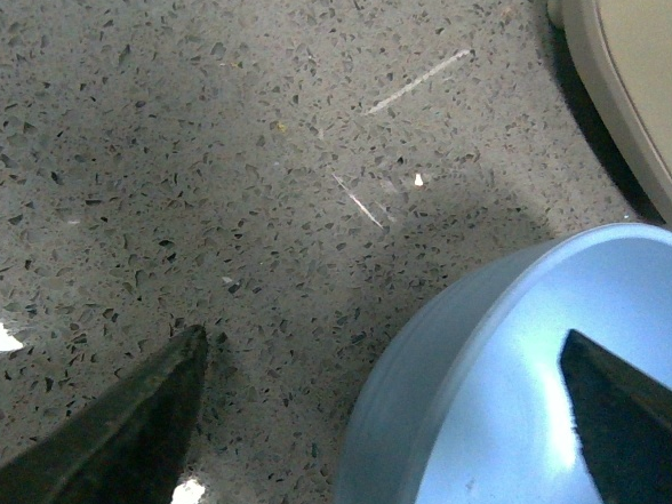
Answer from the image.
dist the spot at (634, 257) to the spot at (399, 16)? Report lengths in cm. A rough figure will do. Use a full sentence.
The distance of the spot at (634, 257) from the spot at (399, 16) is about 10 cm.

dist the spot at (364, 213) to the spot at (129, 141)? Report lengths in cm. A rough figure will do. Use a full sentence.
The distance of the spot at (364, 213) from the spot at (129, 141) is about 6 cm.

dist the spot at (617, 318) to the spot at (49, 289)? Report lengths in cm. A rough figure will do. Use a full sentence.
The distance of the spot at (617, 318) from the spot at (49, 289) is about 15 cm.

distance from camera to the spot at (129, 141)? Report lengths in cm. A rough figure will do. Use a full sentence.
The spot at (129, 141) is at a depth of 10 cm.

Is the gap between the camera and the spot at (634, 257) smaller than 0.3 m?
yes

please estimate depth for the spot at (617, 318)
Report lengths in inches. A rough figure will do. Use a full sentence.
The spot at (617, 318) sits 5 in from the camera.

